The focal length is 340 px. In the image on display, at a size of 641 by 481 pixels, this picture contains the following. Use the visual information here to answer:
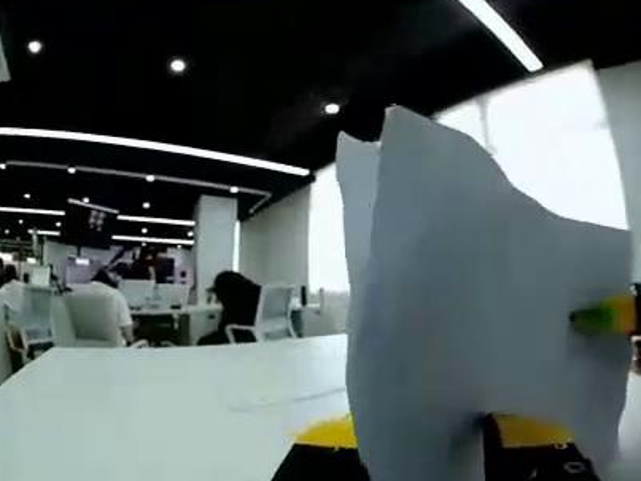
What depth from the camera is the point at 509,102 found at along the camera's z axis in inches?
97.27

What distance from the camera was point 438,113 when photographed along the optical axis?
3186mm

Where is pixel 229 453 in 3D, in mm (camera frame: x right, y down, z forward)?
(-112, 211, 292)

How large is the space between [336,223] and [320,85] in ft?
6.467

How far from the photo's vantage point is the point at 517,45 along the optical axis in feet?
5.679

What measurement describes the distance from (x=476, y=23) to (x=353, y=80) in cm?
131.4

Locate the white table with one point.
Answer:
[126,435]

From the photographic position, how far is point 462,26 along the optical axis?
2.104m

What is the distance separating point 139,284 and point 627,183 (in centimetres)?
443.5

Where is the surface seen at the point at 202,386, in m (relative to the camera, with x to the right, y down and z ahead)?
(-0.230, 0.249, 0.543)

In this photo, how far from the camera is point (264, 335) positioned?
2.675 metres

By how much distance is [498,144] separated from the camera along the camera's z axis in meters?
2.556

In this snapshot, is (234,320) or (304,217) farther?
(304,217)

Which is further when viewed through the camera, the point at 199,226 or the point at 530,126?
the point at 199,226

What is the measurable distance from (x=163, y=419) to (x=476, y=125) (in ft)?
10.468

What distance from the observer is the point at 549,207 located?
2123 mm

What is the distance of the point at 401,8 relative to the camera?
80.95 inches

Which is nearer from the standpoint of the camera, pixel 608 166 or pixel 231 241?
pixel 608 166
